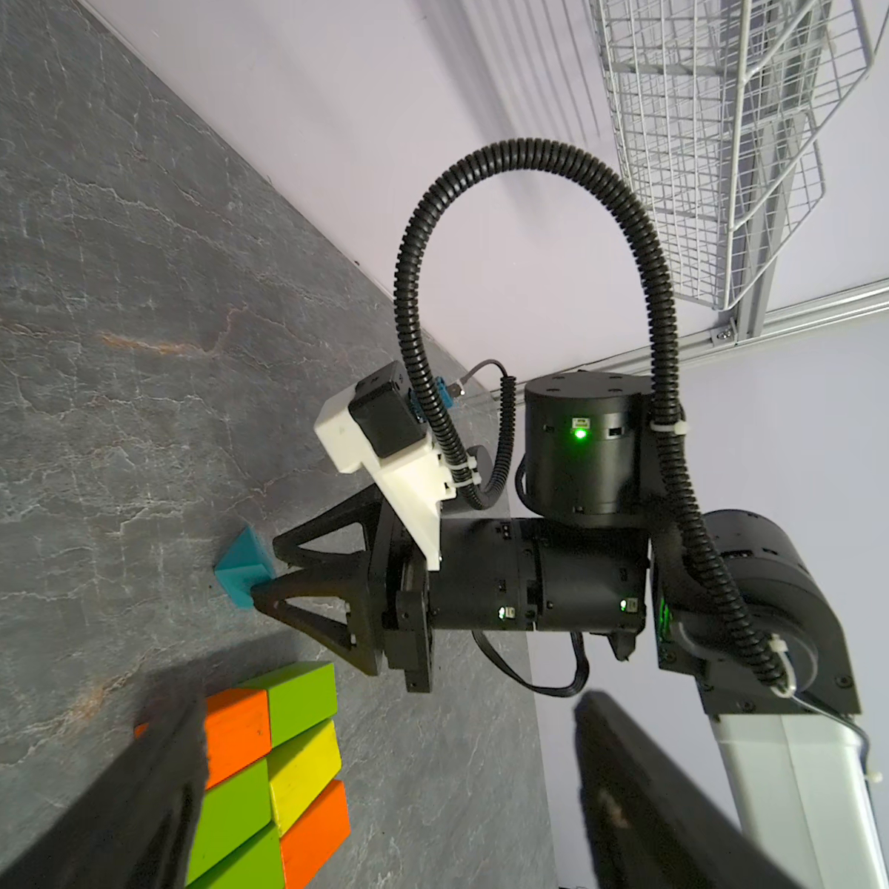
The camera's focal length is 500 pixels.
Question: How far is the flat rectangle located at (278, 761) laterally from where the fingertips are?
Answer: About 5.5 centimeters to the left.

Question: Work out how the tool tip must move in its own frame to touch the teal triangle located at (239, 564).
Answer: It's 8.3 centimeters to the left, 10.8 centimeters down and 17.0 centimeters forward in the gripper's frame.

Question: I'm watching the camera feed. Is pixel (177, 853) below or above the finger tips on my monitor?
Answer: In the image, pixel (177, 853) is below the finger tips.

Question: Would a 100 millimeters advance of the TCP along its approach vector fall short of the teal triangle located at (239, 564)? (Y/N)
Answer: Y

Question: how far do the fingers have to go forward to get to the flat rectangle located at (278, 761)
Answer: Around 10.5 centimeters forward.

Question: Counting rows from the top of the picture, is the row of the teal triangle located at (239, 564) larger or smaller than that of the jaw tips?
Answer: The row number is smaller for the teal triangle located at (239, 564).

